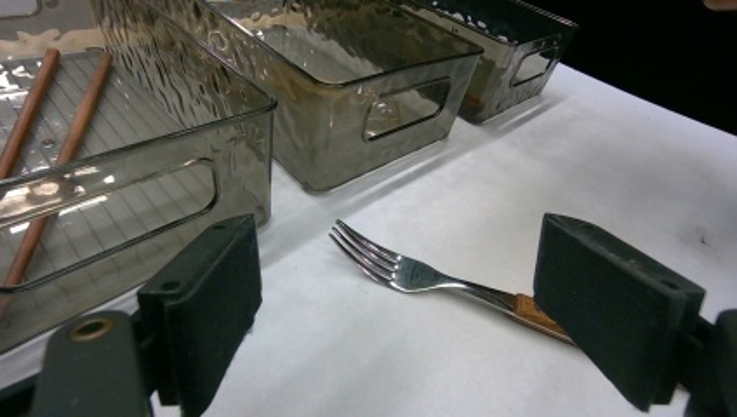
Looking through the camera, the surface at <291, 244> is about 21 cm away.
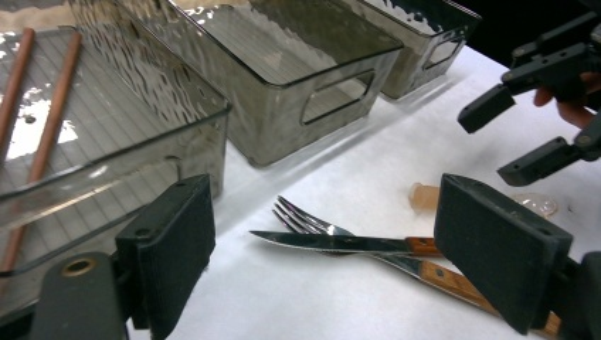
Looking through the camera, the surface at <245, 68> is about 19 cm away.
